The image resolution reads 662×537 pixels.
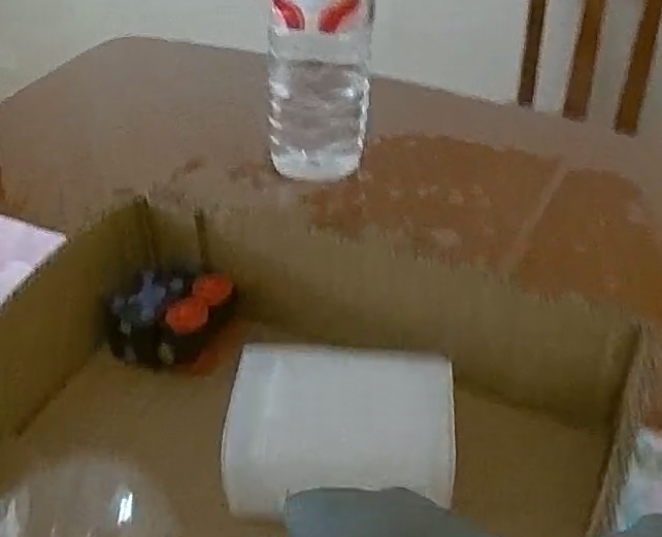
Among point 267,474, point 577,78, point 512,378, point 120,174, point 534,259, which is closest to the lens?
point 267,474

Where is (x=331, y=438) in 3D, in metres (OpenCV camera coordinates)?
(0.000, 0.059, 0.265)

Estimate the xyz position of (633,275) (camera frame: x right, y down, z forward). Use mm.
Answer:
(172, 1, 417)

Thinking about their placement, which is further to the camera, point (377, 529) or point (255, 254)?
point (255, 254)

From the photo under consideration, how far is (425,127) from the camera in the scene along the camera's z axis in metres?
0.557

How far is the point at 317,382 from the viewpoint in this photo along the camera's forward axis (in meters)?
0.282

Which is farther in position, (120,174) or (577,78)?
(577,78)

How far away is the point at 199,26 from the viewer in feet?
4.875

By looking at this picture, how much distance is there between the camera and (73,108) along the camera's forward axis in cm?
61.4

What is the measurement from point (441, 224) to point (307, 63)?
0.127 meters

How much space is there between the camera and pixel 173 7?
149.1 centimetres

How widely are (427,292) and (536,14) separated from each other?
0.892 meters

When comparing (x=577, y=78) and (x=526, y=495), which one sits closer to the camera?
(x=526, y=495)

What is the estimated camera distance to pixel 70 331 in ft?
1.123

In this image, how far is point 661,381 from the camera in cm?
35.1

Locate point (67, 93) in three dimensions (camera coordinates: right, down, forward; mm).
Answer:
(-235, -159, 643)

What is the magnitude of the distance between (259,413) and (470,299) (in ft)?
0.329

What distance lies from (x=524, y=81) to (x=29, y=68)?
1.252 m

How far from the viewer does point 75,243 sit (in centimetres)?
33.5

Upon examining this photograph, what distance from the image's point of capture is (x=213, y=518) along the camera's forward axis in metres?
0.285

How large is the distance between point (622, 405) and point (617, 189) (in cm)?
24.6

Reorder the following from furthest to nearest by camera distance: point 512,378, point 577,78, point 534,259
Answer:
1. point 577,78
2. point 534,259
3. point 512,378

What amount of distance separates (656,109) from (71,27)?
127.1cm
